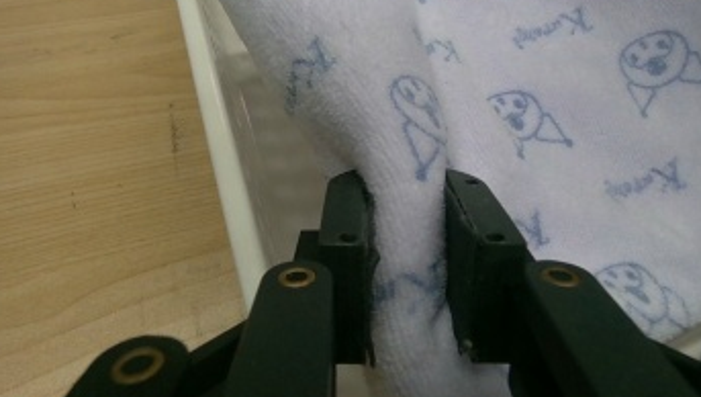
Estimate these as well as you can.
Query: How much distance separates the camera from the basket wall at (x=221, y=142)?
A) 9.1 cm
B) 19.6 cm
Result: A
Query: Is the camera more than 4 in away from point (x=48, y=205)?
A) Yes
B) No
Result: A
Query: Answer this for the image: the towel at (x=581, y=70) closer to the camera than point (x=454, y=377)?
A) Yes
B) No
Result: B
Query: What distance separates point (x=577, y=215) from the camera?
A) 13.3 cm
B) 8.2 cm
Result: A
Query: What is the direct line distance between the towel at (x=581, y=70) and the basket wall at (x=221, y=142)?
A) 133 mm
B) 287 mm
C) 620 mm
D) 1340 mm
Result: A
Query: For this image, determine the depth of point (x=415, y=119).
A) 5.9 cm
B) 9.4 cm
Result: B
